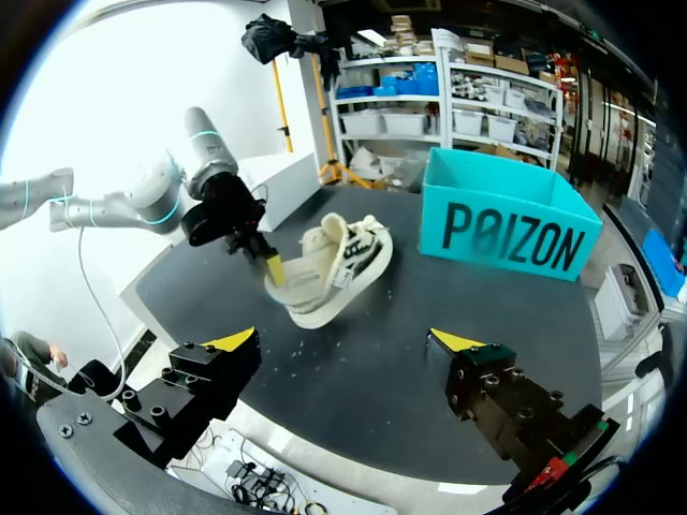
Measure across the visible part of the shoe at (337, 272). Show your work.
True span ≈ 13.5 cm
Edges: (304, 235), (357, 294)
Span in the image = √((357 - 304)² + (294 - 235)²) = 79 px
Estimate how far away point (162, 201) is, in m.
0.27
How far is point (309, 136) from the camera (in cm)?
224.0
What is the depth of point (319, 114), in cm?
213.7
